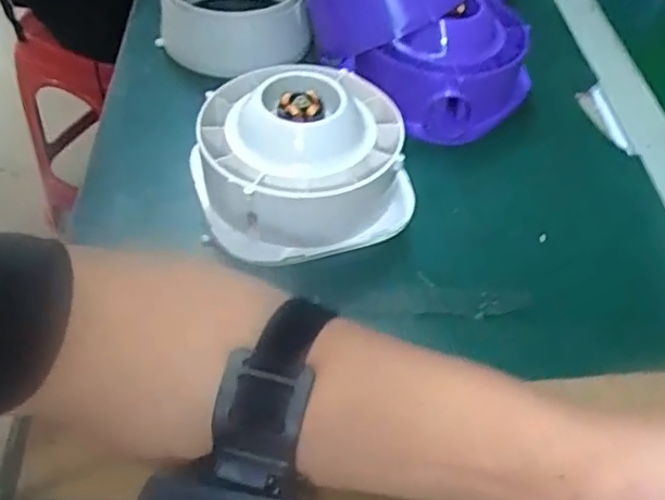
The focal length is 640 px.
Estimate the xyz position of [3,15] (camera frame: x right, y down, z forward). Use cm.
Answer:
(-54.2, -38.6, 105.6)

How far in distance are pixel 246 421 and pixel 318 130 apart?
0.186 m

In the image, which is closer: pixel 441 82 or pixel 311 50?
pixel 441 82

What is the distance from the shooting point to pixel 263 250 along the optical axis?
40.9 cm

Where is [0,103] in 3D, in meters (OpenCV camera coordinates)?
(-0.650, -0.286, 1.254)

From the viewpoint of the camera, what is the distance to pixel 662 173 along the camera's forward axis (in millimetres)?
458

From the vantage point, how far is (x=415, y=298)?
37.7cm

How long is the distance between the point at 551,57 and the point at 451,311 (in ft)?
1.004

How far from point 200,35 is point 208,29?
0.021 meters

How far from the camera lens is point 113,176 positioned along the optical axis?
0.736 meters

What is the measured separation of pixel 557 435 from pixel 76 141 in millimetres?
1399

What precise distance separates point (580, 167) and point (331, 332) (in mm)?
252

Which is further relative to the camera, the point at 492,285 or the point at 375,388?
the point at 492,285

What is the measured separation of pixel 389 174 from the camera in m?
0.397

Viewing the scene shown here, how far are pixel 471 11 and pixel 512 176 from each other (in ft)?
0.425

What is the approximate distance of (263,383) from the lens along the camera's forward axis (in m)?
0.255

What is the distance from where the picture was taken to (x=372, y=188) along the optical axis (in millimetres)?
388

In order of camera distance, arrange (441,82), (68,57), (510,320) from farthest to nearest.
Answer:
(68,57) > (441,82) > (510,320)

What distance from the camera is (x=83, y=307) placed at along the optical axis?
0.961 feet

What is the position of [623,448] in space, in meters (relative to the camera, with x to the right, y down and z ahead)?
(0.101, 0.069, 0.223)

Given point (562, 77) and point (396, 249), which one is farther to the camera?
point (562, 77)

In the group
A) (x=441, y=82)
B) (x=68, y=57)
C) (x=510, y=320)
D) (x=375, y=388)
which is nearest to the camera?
(x=375, y=388)

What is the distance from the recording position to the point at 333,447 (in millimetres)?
256
